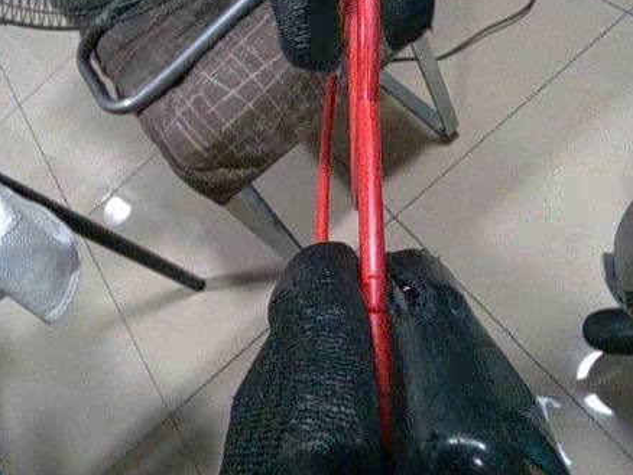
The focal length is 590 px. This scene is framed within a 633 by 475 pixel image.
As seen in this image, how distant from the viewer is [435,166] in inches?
42.34

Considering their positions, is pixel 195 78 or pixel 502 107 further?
pixel 502 107

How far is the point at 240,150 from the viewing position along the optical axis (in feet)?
2.568

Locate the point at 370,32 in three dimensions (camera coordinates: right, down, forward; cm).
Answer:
(1.0, -3.6, 10.3)

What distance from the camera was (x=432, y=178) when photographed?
1.070 m

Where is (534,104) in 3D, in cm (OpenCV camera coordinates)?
(38.5, -23.4, 104.3)

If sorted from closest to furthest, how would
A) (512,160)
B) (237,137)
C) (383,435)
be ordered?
(383,435)
(237,137)
(512,160)

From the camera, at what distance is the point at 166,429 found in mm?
1090

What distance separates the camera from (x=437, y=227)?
1.023 m

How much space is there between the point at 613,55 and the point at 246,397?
44.71 inches

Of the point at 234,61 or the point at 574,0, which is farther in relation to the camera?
the point at 574,0

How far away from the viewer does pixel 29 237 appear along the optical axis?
0.486 metres

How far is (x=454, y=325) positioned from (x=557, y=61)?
1125 mm

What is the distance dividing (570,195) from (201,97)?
1.952ft

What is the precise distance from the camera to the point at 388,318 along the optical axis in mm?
77

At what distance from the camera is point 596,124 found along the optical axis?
978 millimetres

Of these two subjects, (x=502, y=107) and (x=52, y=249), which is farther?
(x=502, y=107)

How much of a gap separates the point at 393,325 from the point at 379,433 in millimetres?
16

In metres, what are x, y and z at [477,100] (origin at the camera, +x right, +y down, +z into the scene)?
(0.300, -0.254, 1.097)

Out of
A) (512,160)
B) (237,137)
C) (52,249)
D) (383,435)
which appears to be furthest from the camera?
(512,160)

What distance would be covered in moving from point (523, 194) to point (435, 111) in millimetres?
240

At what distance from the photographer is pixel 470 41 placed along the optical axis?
1161mm

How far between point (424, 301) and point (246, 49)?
2.479 ft
